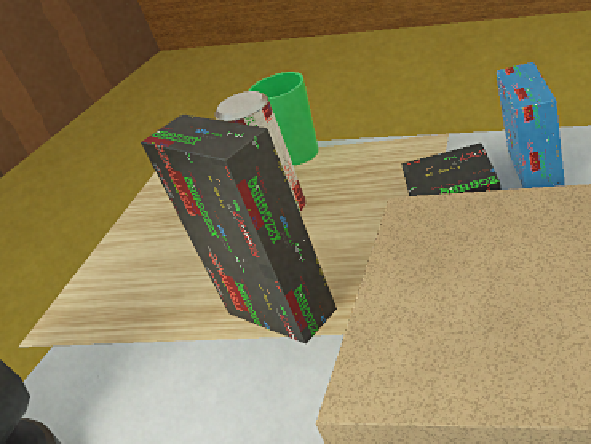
Q1. Between point (390, 315) and the cup @ (291, 114), how far is it? A rough figure will do.
A1. 34cm.

Q2. What's nearer the camera in this picture, the cup @ (291, 114) or point (475, 117)?
A2. The cup @ (291, 114).

Q3. What is the depth value of point (320, 157)? A rough figure will do.
A3. 81cm.

Q4. Quick check: how far is point (475, 117) from the box @ (243, 222)? A rough figure will do.
A4. 221cm.

Q5. Is the camera closer to the box @ (243, 222) than to point (409, 133)? Answer yes or no.
A5. Yes.

